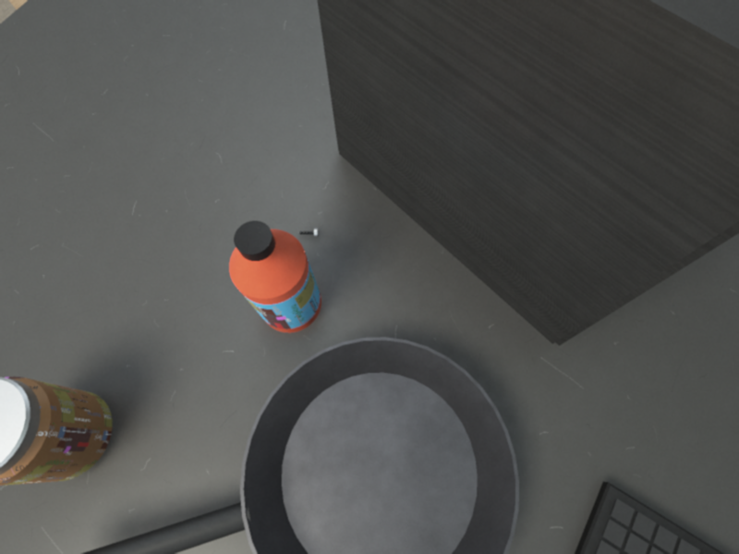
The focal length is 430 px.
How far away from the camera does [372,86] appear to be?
395mm

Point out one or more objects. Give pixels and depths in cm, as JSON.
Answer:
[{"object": "bottle", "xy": [274, 276], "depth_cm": 36.0}]

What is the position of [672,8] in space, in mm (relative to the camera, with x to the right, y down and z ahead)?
(129, -114, 183)

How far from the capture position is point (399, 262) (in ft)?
1.636

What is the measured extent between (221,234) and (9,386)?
0.249m

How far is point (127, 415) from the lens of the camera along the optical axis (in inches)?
17.33

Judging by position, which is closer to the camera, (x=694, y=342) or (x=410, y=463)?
(x=410, y=463)

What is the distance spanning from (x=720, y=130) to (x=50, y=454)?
0.500 meters

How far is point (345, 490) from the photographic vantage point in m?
0.405

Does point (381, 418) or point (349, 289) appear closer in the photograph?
point (381, 418)

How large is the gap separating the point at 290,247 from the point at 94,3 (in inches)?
25.17

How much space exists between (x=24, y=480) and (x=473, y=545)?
380 mm

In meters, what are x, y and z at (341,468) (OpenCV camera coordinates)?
(-0.027, 0.183, 0.412)

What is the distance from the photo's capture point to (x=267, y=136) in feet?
1.888

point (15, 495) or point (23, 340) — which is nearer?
point (15, 495)

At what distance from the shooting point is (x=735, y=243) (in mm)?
497

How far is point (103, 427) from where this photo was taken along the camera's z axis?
0.417 meters

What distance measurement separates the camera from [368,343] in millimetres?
420
